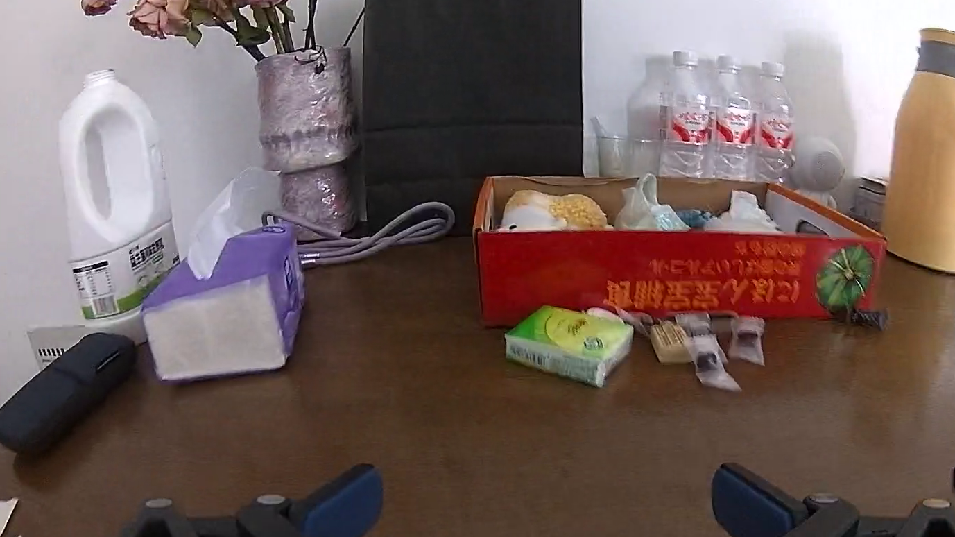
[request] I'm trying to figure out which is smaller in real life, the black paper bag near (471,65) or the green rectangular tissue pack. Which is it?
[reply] the green rectangular tissue pack
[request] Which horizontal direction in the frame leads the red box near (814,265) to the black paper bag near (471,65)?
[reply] left
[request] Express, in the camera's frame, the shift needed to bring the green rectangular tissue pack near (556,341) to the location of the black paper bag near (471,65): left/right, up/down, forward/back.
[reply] left: 9.0 centimetres; up: 30.3 centimetres; forward: 20.5 centimetres
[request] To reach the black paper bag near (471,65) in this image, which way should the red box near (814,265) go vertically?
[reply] up
